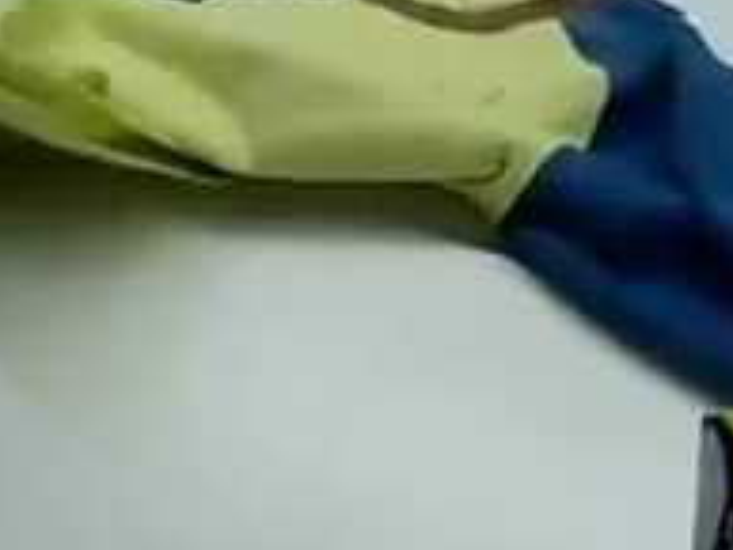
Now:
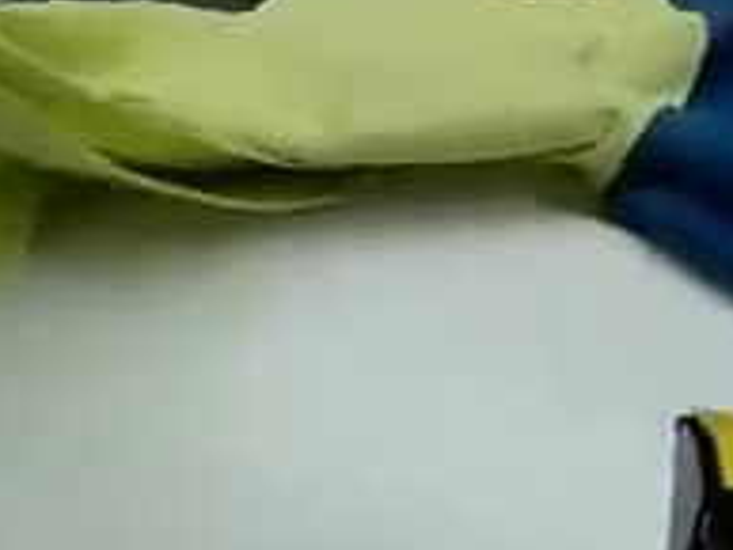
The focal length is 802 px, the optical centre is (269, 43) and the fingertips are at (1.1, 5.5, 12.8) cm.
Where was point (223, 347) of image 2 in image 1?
[153, 361]
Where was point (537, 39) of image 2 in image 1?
[448, 78]
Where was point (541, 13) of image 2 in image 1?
[453, 53]
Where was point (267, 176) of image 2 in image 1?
[194, 198]
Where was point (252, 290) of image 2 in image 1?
[179, 308]
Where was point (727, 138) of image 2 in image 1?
[616, 186]
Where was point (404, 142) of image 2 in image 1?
[321, 166]
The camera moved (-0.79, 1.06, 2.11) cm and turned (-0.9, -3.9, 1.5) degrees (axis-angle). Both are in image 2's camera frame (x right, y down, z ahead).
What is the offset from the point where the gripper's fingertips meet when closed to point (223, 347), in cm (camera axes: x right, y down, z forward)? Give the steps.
Match in image 1: (153, 361)
Lens distortion: too large to triangulate
Depth by eye ~ 24.0 cm
Right of the camera ~ -1.4 cm
Down from the camera ~ 9.6 cm
Offset = (right, down, depth) - fingertips = (-1.4, 9.6, 24.0) - (1.1, 5.5, 12.8) = (-2.5, 4.1, 11.2) cm
Would the fingertips close on that exact spot? no
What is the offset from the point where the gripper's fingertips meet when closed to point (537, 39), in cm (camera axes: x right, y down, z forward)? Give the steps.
Match in image 1: (448, 78)
Lens distortion: too large to triangulate
Depth by eye ~ 31.5 cm
Right of the camera ~ 10.9 cm
Down from the camera ~ -0.2 cm
Offset = (right, down, depth) - fingertips = (10.9, -0.2, 31.5) - (1.1, 5.5, 12.8) = (9.8, -5.7, 18.7) cm
Would the fingertips close on that exact spot? no
